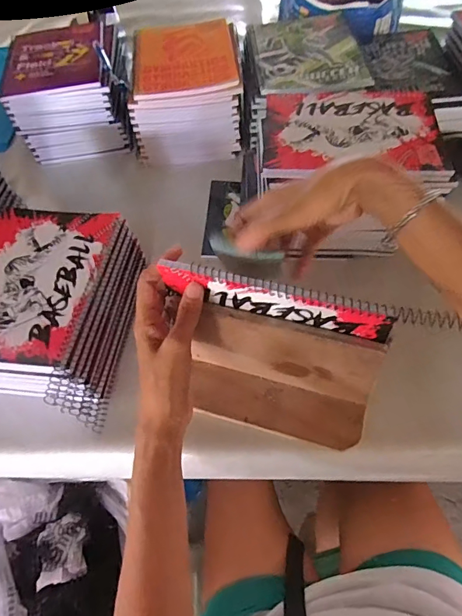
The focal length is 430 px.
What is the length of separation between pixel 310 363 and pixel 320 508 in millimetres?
481

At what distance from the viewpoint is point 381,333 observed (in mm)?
349

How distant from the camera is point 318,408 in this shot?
0.422 m

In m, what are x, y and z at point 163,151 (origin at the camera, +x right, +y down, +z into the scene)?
(-0.100, -0.232, 0.633)

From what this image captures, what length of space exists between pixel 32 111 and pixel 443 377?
0.644 m

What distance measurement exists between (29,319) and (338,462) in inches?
13.66

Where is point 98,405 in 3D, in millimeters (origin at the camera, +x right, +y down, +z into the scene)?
(-137, 102, 443)

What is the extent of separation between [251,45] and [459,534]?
1158 mm

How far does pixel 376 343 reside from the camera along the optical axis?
35.3 centimetres

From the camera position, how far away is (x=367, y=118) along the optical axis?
1.619ft

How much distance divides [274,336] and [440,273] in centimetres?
14.2

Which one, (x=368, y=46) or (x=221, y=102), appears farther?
(x=368, y=46)

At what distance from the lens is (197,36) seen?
63.9cm

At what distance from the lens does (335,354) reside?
0.368 m

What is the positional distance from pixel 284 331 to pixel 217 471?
0.180 meters

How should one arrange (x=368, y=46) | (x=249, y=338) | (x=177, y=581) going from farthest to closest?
(x=368, y=46), (x=249, y=338), (x=177, y=581)

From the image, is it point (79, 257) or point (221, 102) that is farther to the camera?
point (221, 102)

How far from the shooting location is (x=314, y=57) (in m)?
0.595

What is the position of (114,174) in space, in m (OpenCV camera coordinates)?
(-0.179, -0.205, 0.654)

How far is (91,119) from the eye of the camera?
63.6 centimetres

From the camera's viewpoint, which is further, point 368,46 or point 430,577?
point 368,46

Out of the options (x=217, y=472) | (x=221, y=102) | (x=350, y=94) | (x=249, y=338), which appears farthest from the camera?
(x=221, y=102)

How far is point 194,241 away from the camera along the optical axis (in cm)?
56.4
